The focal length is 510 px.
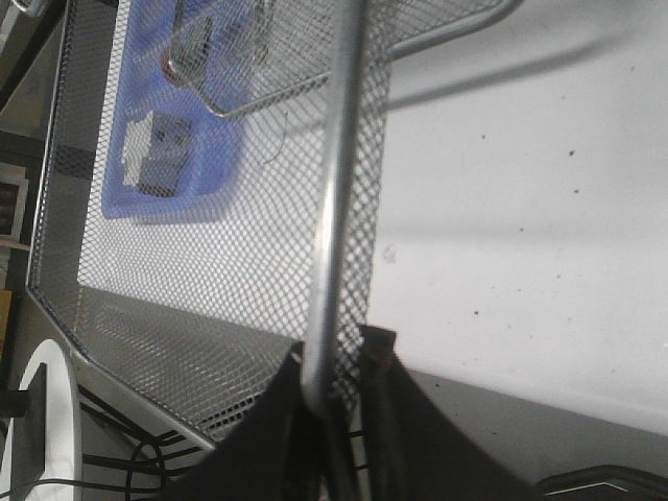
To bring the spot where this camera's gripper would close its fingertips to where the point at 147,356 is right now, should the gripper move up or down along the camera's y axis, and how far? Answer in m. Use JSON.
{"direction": "down", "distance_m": 0.027}

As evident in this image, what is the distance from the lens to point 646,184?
6.05 inches

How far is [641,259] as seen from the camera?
0.153 meters

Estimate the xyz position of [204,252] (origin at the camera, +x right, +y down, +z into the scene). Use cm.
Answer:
(-6.9, 0.7, 26.5)

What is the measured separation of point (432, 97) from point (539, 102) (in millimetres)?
50

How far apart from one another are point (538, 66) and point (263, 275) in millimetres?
140

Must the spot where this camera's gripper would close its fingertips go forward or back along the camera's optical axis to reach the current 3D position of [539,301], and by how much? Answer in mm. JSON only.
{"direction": "forward", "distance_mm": 59}

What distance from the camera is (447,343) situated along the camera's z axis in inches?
8.06

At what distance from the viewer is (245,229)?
25.6 centimetres

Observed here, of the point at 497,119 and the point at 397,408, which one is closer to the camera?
the point at 397,408

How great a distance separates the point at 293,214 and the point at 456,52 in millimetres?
104

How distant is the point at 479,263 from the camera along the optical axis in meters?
0.195

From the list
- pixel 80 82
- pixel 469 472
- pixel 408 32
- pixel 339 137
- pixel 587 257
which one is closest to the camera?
pixel 469 472

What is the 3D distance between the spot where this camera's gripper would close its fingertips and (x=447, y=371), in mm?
99

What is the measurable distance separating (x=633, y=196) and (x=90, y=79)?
0.315 m

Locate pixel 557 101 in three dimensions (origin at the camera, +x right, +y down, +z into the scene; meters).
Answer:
(0.076, -0.047, 0.177)

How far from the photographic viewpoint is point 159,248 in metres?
0.295

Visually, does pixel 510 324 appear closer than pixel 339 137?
No

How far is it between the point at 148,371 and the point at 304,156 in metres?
0.131

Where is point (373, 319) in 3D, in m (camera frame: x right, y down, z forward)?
(0.016, 0.037, 0.234)

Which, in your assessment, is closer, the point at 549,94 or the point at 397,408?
the point at 397,408

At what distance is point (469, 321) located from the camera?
0.648ft

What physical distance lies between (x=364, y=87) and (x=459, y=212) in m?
0.119

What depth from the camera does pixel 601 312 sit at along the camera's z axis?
161mm

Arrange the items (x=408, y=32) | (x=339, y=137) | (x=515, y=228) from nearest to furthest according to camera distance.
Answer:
1. (x=339, y=137)
2. (x=515, y=228)
3. (x=408, y=32)

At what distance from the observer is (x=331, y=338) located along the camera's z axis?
9.2cm

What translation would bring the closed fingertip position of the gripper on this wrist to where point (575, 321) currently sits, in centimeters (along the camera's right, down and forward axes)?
(7.6, -0.5, 4.9)
